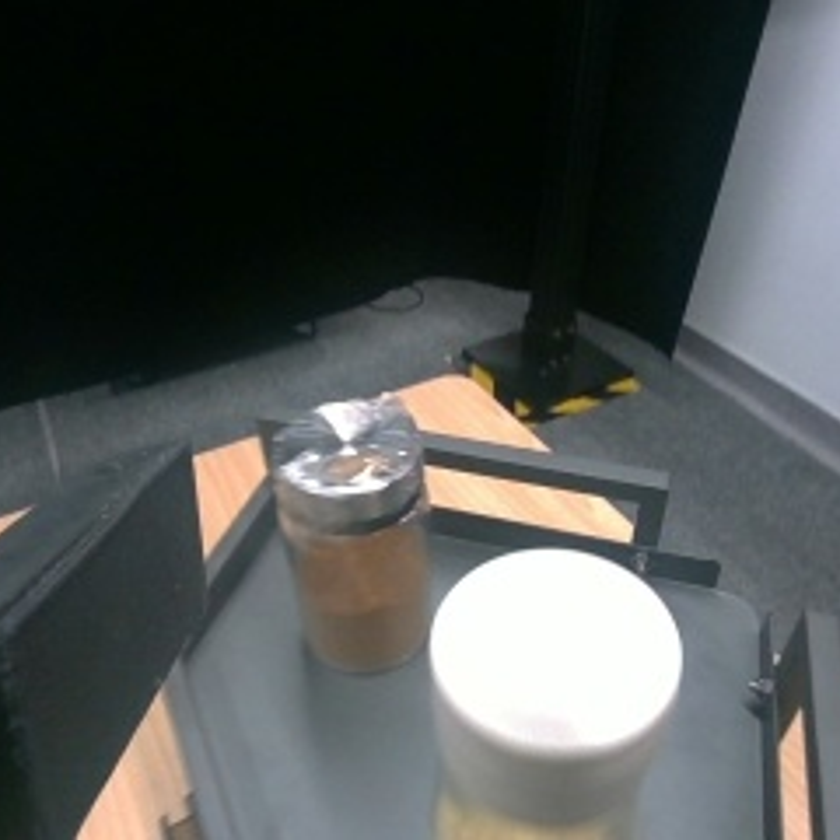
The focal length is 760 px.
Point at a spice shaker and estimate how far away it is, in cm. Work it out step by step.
Position in the image: (348, 449)
Opposite edges: (288, 544), (423, 528)
Size in pixels = sqrt((423 - 288)^2 + (544 - 528)^2) = 136 px
Real size: about 5.4 cm
Depth = focal length * real size / size in pixels = 760 * 5.4 / 136 = 30.2 cm
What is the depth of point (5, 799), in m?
0.062
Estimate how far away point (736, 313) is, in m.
1.822
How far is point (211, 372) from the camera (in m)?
1.763
